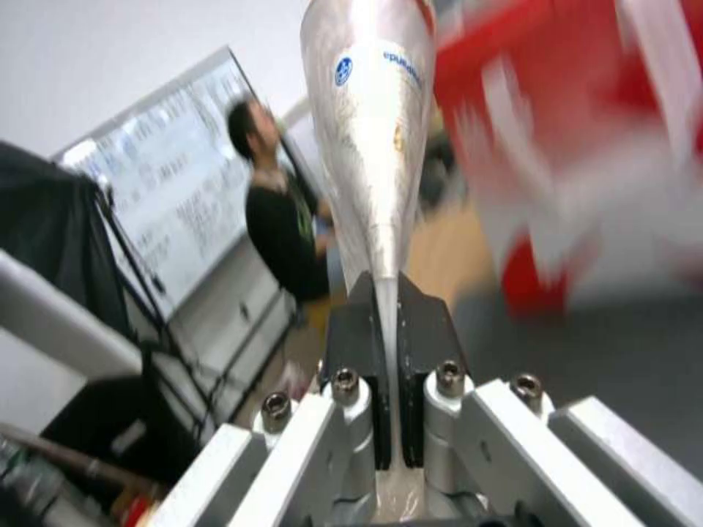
Q1. For the log: distance between the spot at <178, 75> and the red-and-white takeout bag @ <585, 109>?
A1. 2.791 metres

Q2. How far do you reckon the spot at <211, 199> is from the packet @ <374, 133>?
A2. 2.559 metres

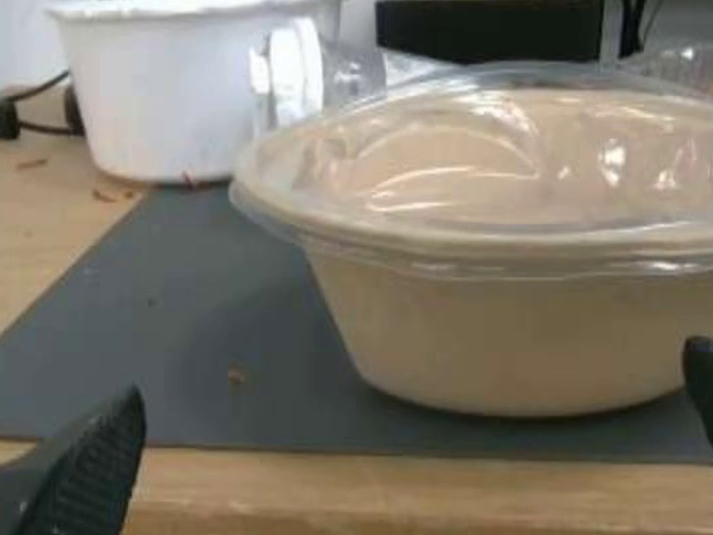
Q3. For the log: distance between the spot at <315, 438> and the plate @ <543, 242>?
A3. 0.097 metres

Q4. How far do you reckon the spot at <269, 295> is from the spot at <43, 206>?
A4. 0.217 metres

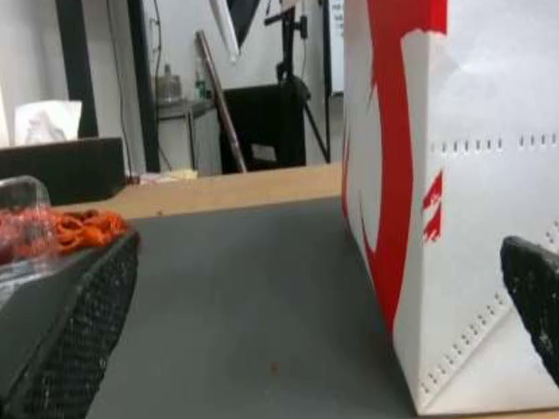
Q5. For the log: distance between the spot at <470, 302> and the mat @ <242, 307>?
A5. 0.188 metres

Q6. How far do you reckon the spot at <223, 134> is from the spot at <231, 389>?
A6. 2.445 metres

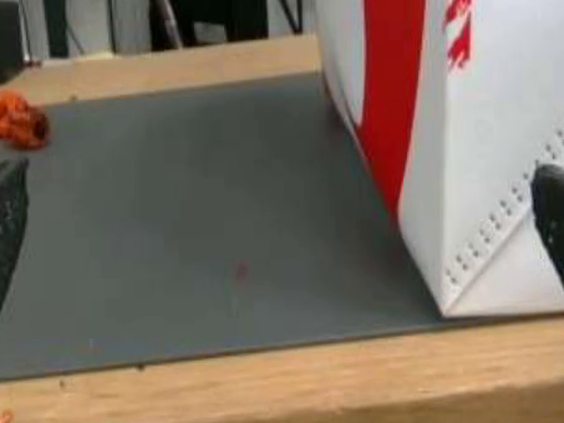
Q7. For the log: distance between the spot at <199, 14> and the spot at <126, 373>?
A7. 2.561 metres

Q8. How far do you reckon the spot at <474, 292> is from the spot at <294, 62>?
A8. 0.465 metres

